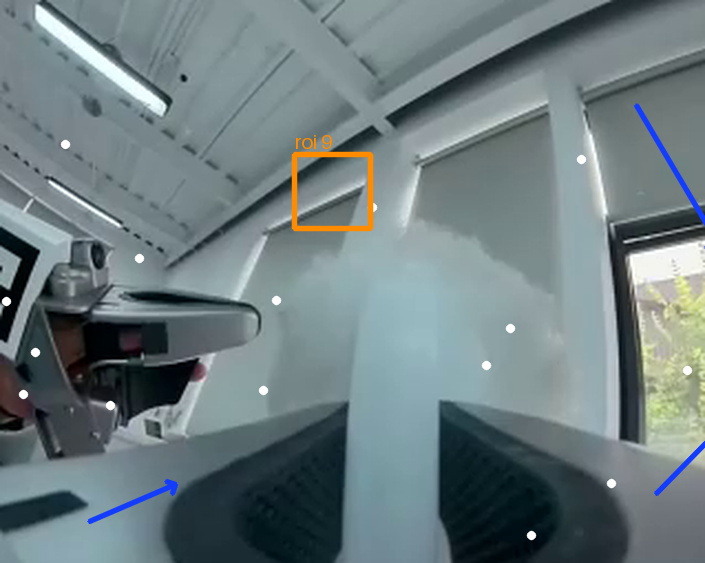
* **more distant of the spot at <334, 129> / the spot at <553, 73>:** The spot at <334, 129>
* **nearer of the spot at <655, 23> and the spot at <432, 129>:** The spot at <655, 23>
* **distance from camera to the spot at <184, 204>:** 362.5 cm
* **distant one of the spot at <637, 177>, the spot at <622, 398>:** The spot at <637, 177>
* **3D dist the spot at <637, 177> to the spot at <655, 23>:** 60.9 cm
